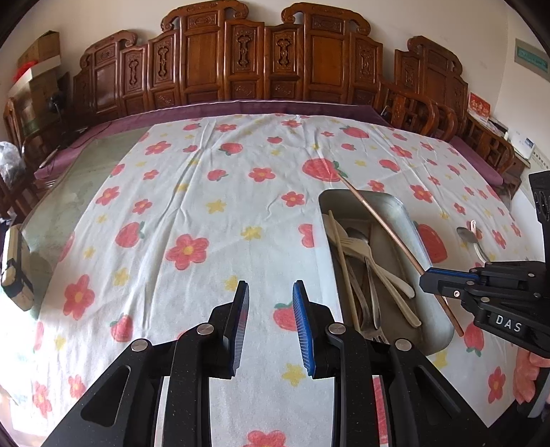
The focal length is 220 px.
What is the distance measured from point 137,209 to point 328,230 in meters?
0.296

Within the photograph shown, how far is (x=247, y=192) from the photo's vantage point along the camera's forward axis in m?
0.341

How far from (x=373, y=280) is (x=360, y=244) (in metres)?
0.046

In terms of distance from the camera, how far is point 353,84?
1.041 m

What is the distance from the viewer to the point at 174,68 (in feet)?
3.109

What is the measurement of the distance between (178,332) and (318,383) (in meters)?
0.146

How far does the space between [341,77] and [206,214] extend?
47.20 inches

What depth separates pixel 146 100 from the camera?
3.388 feet

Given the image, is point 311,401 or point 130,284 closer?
point 311,401

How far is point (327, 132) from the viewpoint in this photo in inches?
20.53

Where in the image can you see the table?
[70, 188]

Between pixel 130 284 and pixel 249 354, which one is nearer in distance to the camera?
pixel 249 354

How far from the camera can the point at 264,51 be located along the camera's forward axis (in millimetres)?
941

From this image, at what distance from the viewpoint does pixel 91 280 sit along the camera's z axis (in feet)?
0.710

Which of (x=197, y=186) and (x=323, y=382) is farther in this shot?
(x=197, y=186)

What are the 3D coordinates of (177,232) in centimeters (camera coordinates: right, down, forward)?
(-13.3, 1.1, 28.1)

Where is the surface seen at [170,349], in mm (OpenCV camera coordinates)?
(-43, 51, 72)

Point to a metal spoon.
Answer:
[468, 236]

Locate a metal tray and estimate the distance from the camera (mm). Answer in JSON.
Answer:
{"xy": [402, 220], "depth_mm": 256}

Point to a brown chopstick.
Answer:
[378,217]

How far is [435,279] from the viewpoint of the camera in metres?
0.143
